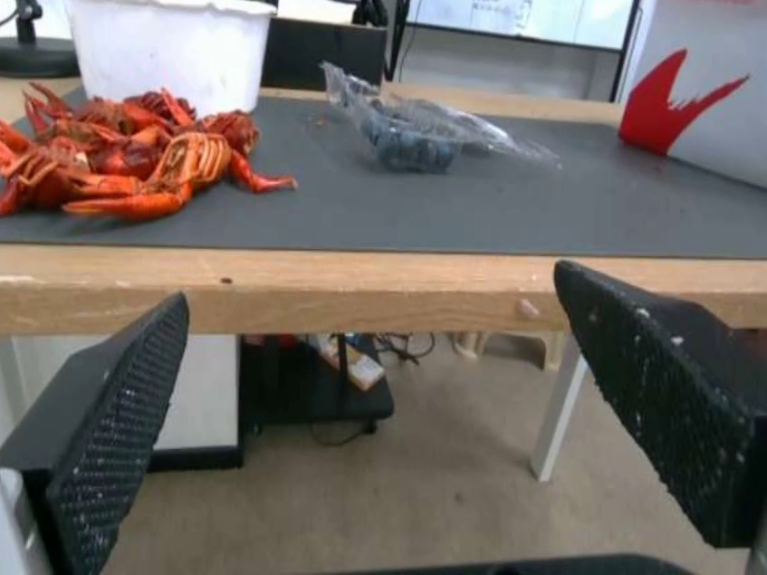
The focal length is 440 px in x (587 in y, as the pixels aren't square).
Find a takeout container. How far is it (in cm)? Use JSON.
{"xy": [140, 43], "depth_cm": 41.2}
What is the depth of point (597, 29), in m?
2.67
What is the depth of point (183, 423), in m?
1.07
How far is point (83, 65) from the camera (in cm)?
44.3
